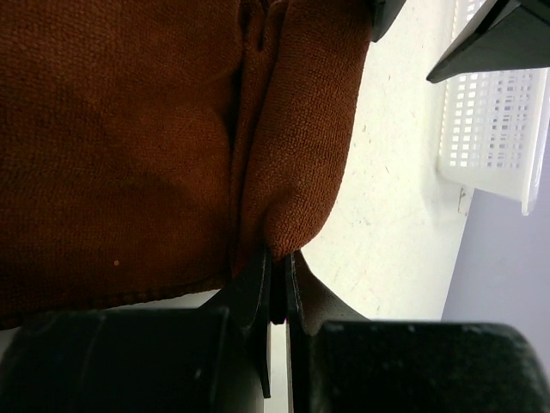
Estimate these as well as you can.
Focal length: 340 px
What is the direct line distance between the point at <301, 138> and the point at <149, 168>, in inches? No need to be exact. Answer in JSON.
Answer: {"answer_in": 2}
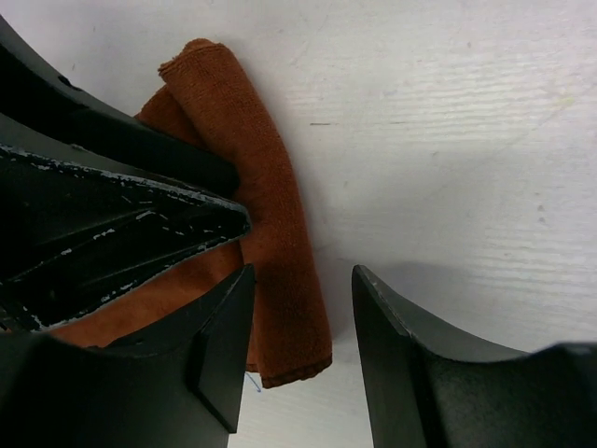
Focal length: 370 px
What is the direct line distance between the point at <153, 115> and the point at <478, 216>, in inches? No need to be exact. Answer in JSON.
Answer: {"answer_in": 6}
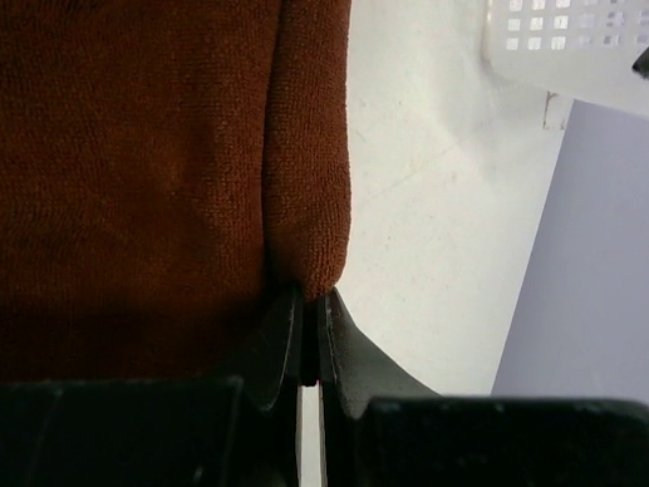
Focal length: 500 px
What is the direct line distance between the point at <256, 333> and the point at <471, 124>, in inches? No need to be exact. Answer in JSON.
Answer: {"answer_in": 10}
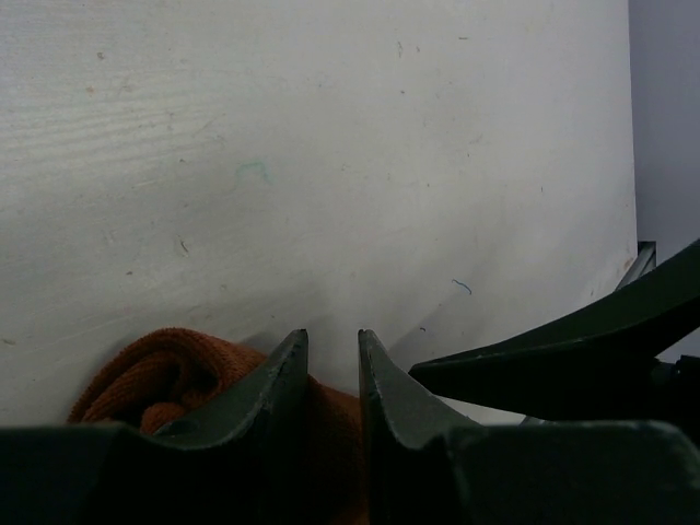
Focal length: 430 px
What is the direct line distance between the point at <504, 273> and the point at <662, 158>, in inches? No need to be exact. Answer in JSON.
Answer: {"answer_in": 18}
